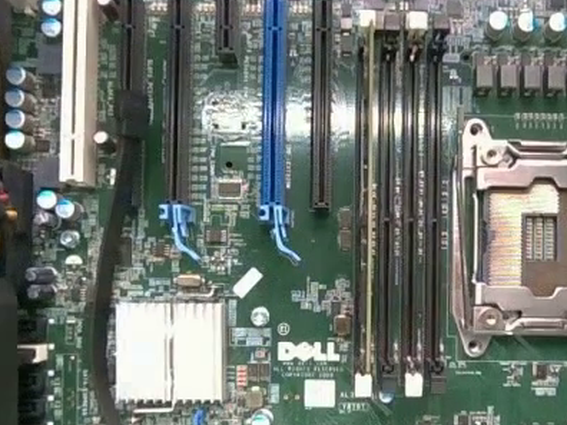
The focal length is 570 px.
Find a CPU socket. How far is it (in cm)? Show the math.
Location: (540, 259)
Edge pixels: (539, 334), (541, 141)
Apparent size = sqrt((541 - 539)^2 + (334 - 141)^2) = 193 px
Physical size: about 8.4 cm
Depth = focal length * physical size / apparent size = 570 * 8.4 / 193 = 24.8 cm
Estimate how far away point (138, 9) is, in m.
0.24
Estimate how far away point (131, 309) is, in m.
0.23
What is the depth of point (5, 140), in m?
0.24
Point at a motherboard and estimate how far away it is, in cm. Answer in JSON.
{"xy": [431, 212], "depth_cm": 24.3}
